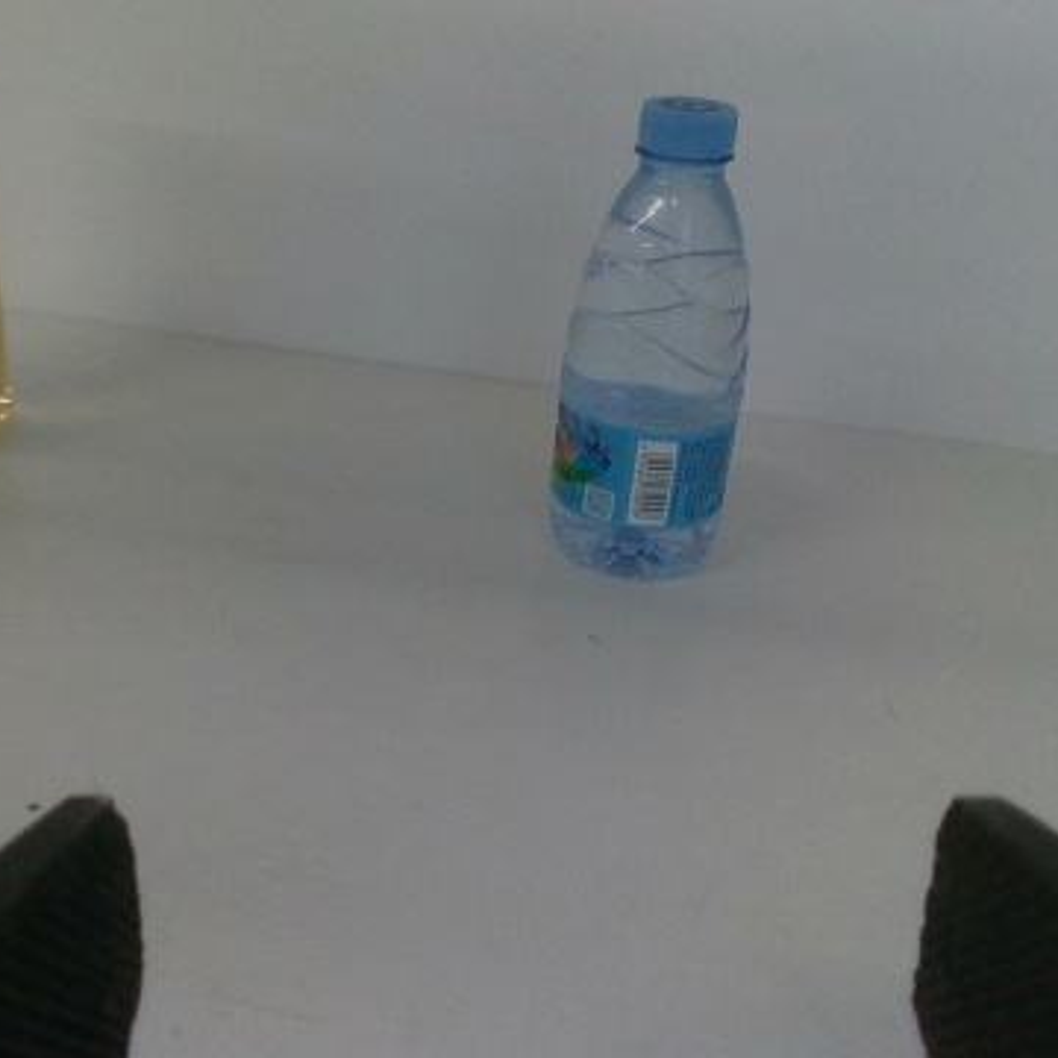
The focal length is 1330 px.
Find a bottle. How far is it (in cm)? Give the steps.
Pixel: (662, 307)
Edge pixels: (624, 574), (692, 99)
Size in the image = √((692 − 624)² + (574 − 99)²) = 480 px
Physical size ≈ 16.7 cm
Depth = focal length × physical size ÷ size in the image = 1330 × 16.7 ÷ 480 = 46.3 cm
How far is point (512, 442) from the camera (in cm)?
60.0
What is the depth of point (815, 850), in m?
0.374
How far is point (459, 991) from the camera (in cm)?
31.9
